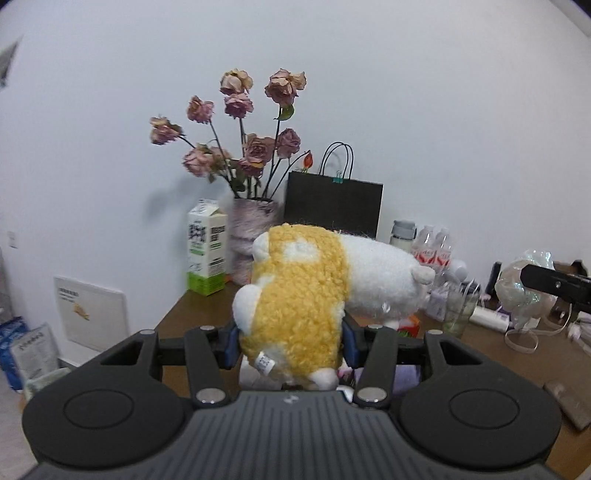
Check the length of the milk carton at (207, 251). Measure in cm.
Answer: 23.4 cm
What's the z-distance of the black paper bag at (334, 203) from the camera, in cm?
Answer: 71.0 cm
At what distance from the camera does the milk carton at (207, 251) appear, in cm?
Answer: 62.8 cm
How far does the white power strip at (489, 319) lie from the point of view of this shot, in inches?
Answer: 23.7 in
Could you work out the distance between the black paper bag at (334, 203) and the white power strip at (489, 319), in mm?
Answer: 549 mm
